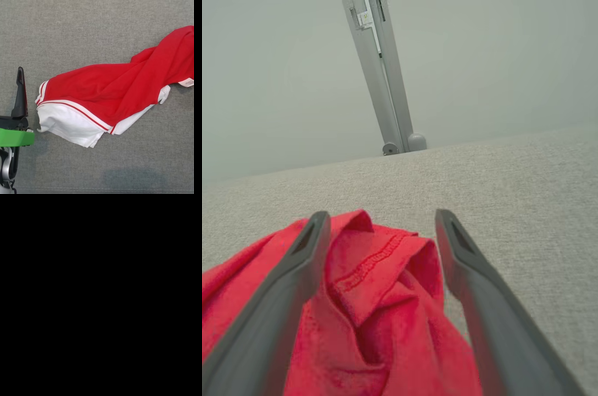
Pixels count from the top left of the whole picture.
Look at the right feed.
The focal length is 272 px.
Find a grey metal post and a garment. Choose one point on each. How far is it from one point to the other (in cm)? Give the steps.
Grey metal post: pixel (380, 77), depth ≈ 53.3 cm
Garment: pixel (362, 308), depth ≈ 10.4 cm
Offset across the image ≈ 28.1 cm
Depth offset = 53.3 − 10.4 = 42.9 cm
Distance = √(offset across the image² + depth offset²) = √(28.1² + 42.9²) = 51.3 cm
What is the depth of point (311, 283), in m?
0.08
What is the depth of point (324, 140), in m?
0.65
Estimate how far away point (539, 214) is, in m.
0.18
